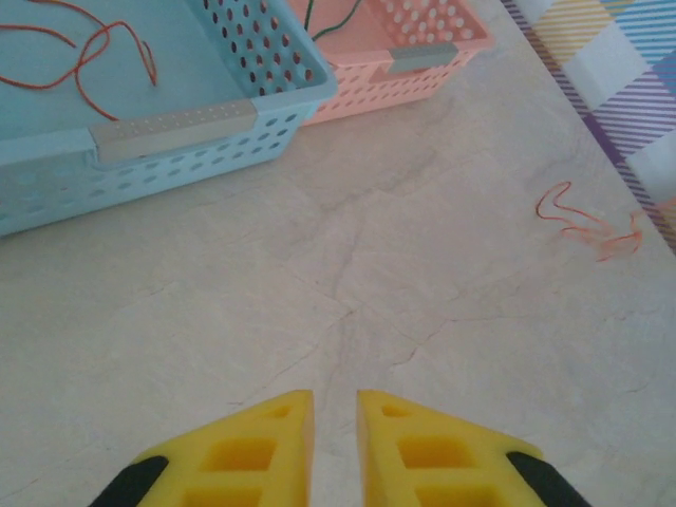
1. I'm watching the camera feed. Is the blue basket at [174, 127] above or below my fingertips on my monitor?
Above.
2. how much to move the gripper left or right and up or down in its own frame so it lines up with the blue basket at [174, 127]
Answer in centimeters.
Left 7.2cm / up 4.2cm.
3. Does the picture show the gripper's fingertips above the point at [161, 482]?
Yes.
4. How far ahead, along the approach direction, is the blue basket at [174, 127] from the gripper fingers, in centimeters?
About 12.7cm.
